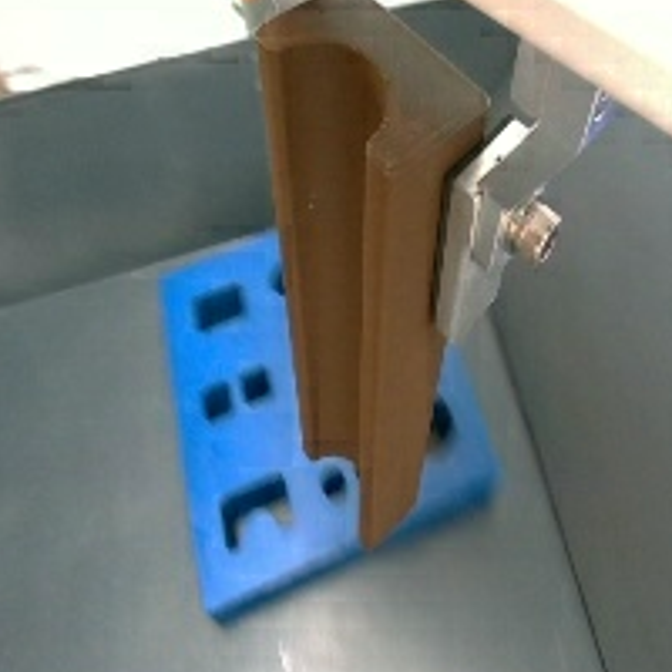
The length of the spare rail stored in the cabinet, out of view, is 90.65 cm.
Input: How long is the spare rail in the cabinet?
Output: The spare rail in the cabinet is 90.65 cm long.
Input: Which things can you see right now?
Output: I can see a brown grooved piece, a metal bracket with a bolt, a blue block with holes, and a grey floor and walls.
Input: which is nearer, the spot at <619, 613> or the spot at <85, 112>
Output: spot at <619, 613>
Input: Hey, which is nearer the camera, the spot at <616, 566> or the spot at <488, 78>?
Output: spot at <616, 566>
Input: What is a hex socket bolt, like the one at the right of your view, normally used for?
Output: Fastening parts together
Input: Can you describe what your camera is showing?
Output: A long brown grooved piece attached to a metal bracket hangs in front of a blue block with cut-out holes, which rests on a grey surface with grey walls around it.
Input: So how far away from us is the point seen at <263, 458> in this picture, in cm? Roughly is fine. Leave out the unit.
Output: 41
Input: If you stretched a string from the point seen at <263, 458> straight to the spot at <606, 559>, how long would it be, in cm? Roughly is fine. Leave out the unit.
Output: 26
